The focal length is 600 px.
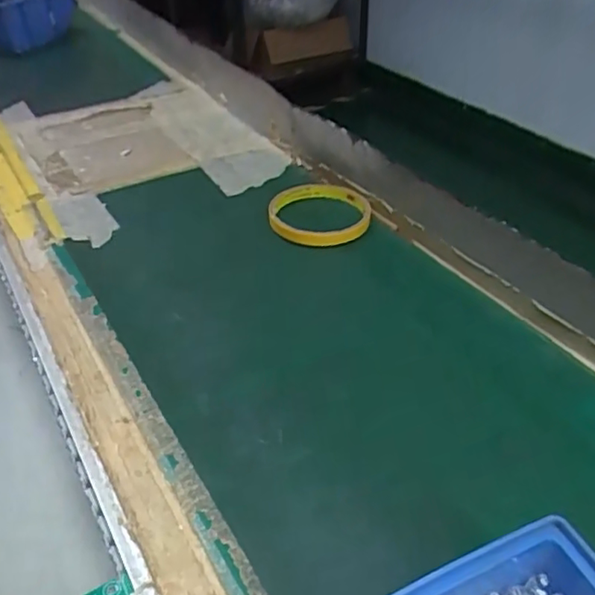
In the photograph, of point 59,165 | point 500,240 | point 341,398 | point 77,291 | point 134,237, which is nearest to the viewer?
point 341,398

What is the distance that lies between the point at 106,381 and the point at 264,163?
30.2 cm

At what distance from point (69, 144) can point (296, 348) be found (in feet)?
1.429

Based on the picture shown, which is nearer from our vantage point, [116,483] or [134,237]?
[116,483]

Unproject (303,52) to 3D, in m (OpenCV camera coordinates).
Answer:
(0.023, -0.881, 2.142)

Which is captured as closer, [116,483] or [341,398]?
[116,483]

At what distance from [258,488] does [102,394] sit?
11.6cm

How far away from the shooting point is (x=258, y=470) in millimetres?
307

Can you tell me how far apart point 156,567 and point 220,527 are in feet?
0.108

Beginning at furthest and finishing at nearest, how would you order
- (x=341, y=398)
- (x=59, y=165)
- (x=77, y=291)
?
(x=59, y=165) → (x=77, y=291) → (x=341, y=398)

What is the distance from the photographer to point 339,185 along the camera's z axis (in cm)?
52.3

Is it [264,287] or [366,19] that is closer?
[264,287]

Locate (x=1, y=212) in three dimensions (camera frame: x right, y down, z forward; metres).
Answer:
(-0.266, -0.076, 0.534)

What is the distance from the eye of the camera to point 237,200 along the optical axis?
53.5 cm

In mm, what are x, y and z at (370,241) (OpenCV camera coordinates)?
(59, -45, 480)

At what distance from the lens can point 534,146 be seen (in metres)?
1.827

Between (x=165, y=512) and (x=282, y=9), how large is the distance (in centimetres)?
187.7

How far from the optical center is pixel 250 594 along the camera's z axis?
0.257 meters

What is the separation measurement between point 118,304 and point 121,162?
0.808 ft

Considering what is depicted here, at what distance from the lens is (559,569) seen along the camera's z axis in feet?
0.787

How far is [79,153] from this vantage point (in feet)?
2.071

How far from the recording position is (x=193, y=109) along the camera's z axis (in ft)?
2.277

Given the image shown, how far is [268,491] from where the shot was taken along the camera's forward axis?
0.982ft
